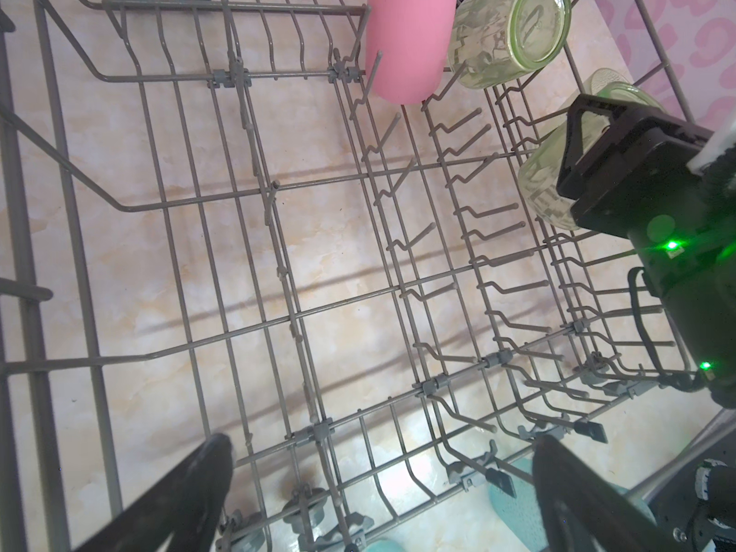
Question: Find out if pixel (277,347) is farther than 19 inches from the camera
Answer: No

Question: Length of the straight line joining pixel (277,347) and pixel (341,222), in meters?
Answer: About 0.129 meters

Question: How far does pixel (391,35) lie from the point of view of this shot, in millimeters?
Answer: About 247 millimeters

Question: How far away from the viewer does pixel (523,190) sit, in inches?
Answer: About 12.2 inches

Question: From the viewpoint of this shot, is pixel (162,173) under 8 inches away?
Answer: No

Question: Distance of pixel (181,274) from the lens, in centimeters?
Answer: About 27.0 centimeters

